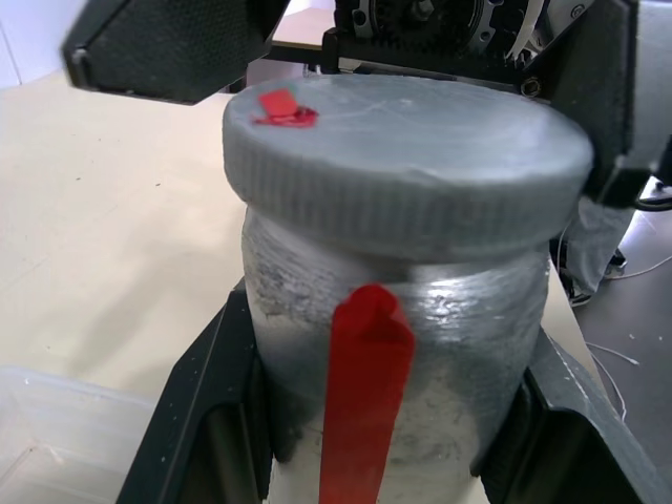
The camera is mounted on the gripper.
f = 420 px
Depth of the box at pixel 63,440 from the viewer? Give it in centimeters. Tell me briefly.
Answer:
Depth: 21.1 centimeters.
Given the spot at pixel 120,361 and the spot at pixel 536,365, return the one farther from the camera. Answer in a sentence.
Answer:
The spot at pixel 120,361 is the more distant one.
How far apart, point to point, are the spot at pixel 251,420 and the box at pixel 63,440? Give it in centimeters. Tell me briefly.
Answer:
About 21.0 centimeters.
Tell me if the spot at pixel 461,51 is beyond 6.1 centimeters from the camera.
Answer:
yep
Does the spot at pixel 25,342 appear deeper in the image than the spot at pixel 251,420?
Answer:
yep
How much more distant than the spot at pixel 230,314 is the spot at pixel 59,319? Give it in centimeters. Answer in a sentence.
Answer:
It's 21.2 centimeters farther away.
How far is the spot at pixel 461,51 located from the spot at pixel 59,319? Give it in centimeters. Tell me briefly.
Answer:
Around 29.8 centimeters, point to point.
